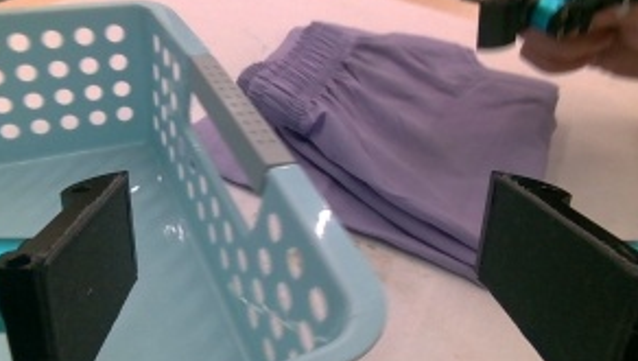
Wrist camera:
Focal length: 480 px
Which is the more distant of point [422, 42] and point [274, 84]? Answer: Point [422, 42]
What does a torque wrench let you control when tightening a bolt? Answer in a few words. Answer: How much turning force is applied
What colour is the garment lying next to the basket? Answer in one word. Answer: Purple
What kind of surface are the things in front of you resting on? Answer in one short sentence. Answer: They are resting on a flat, pale surface.
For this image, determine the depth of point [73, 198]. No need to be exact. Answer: 8 cm
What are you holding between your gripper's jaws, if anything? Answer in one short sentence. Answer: I am not holding anything between my jaws.
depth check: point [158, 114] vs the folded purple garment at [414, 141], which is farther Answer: The folded purple garment at [414, 141]
